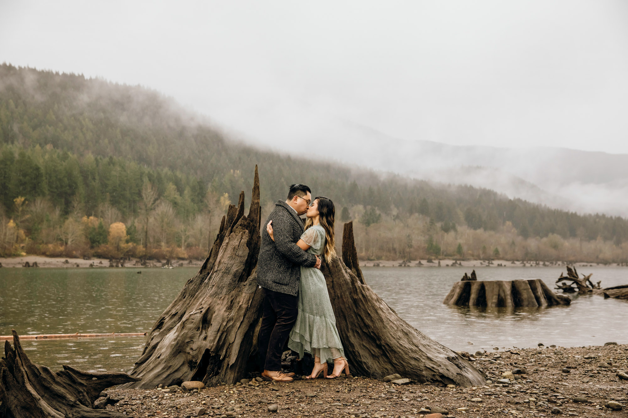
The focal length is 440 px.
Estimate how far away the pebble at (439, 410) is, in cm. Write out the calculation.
Edge pixels: (430, 409), (448, 411)
Real size: about 23.8 cm
Apparent size = sqrt((448 - 430)^2 + (411 - 409)^2) = 18 px
Depth = focal length * real size / apparent size = 440 * 23.8 / 18 = 581.8 cm
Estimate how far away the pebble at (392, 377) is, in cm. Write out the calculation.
Edge pixels: (382, 380), (400, 375)
Real size: about 31.3 cm
Apparent size = sqrt((400 - 382)^2 + (380 - 375)^2) = 19 px
Depth = focal length * real size / apparent size = 440 * 31.3 / 19 = 724.8 cm
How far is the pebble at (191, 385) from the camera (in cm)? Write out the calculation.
Edge pixels: (181, 386), (204, 384)
Real size: about 36.7 cm
Apparent size = sqrt((204 - 181)^2 + (386 - 384)^2) = 23 px
Depth = focal length * real size / apparent size = 440 * 36.7 / 23 = 702.1 cm
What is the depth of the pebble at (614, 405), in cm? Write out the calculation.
Edge pixels: (607, 403), (621, 409)
Real size: about 21.9 cm
Apparent size = sqrt((621 - 607)^2 + (409 - 403)^2) = 15 px
Depth = focal length * real size / apparent size = 440 * 21.9 / 15 = 642.4 cm
